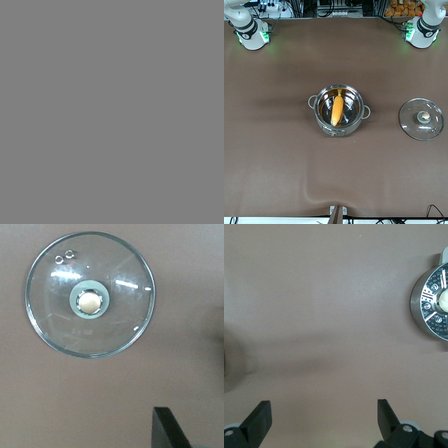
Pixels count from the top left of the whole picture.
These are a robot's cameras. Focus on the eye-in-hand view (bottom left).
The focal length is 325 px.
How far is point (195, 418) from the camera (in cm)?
65.4
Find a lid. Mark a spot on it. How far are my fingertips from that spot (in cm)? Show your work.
Where the fingertips would meet: at (57, 424), depth ≈ 16.4 cm
Lid: at (91, 294), depth ≈ 55.6 cm
Forward = object depth - fingertip depth = 55.6 - 16.4 = 39.2 cm
Right of the fingertips ≈ 3.4 cm
Down from the fingertips ≈ -7.5 cm
Straight-line distance = √(forward² + right² + down²) = √(39.2² + 3.4² + (-7.5)²) = 40.1 cm
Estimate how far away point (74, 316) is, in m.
0.615
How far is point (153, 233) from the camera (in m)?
0.585
